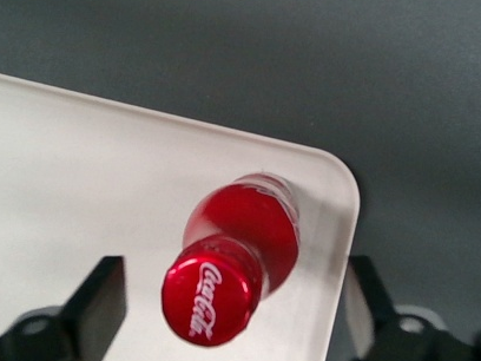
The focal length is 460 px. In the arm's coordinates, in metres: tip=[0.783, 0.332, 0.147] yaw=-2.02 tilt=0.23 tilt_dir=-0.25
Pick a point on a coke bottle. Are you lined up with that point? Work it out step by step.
Coke bottle: at (236, 256)
Going straight down, the gripper lands at: (230, 271)
Offset right in the image: about 0.006 m
Offset up in the image: about 0.009 m
Image right, in the arm's axes = (cos(yaw), sin(yaw)) = (cos(-2.02), sin(-2.02)) = (-0.434, -0.901)
Image up, in the arm's axes = (-sin(yaw), cos(yaw)) = (0.901, -0.434)
Move = offset right * image right + offset up * image up = 0.006 * (-0.434, -0.901) + 0.009 * (0.901, -0.434) = (0.006, -0.009) m
Goal = tip + move = (0.783, 0.332) + (0.006, -0.009) = (0.789, 0.323) m
Distance to move = sqrt(0.006^2 + (-0.009)^2) = 0.011 m
Lined up (within 0.02 m)? 0.011 < 0.02, so yes
